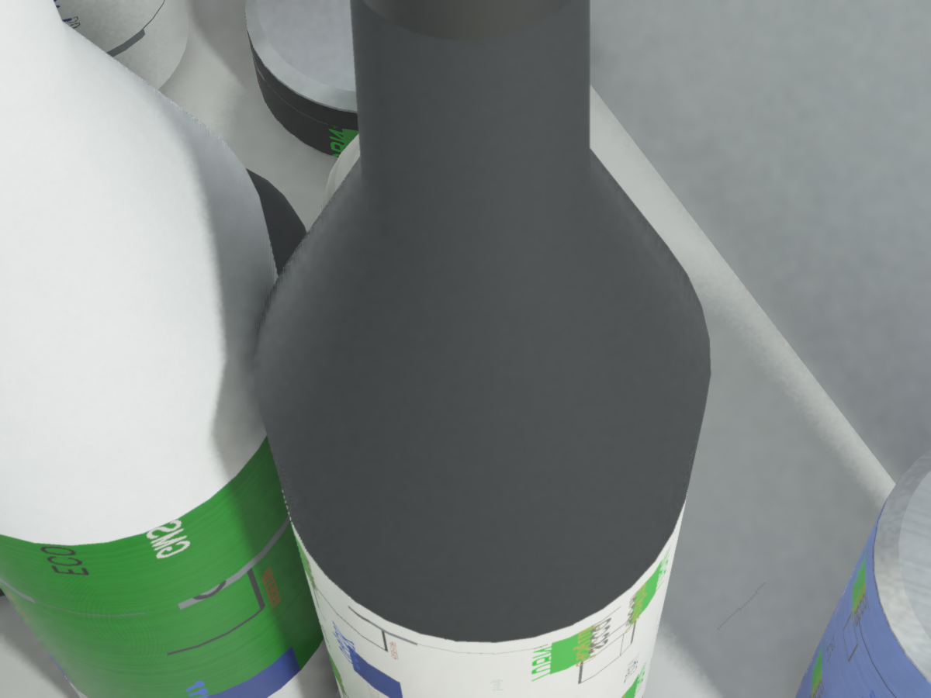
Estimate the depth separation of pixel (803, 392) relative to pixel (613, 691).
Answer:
13.7 cm
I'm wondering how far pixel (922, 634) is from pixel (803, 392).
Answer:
16.8 cm
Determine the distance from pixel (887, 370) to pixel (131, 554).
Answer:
21.9 cm
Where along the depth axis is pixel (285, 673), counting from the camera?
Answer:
40.0 cm
